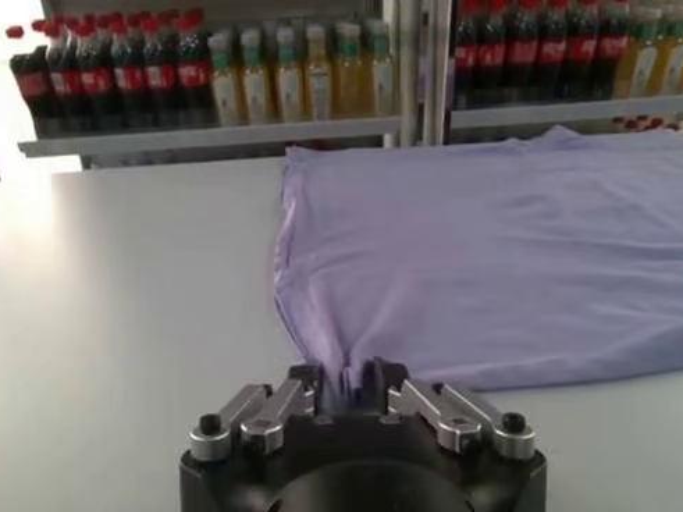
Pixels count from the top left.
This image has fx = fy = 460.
- I want the one farther from the camera, the point at (541, 237) or pixel (167, 398).
- The point at (541, 237) is further.
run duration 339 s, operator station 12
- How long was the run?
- The run lasted 339 s.
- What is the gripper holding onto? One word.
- Cloth
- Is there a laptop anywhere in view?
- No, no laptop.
- Report the point-to-point distance between pixel (580, 113) and the point at (541, 237). In centimetres, please.
- 92.1 cm or so.
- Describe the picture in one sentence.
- A gripper pinches a corner of a light purple cloth spread on a pale surface, with shelves of red-capped dark drink bottles and amber drink bottles behind.
- Need depth of pixel (25, 427) from the camera. In centimetres, please.
- Depth: 20.7 cm.
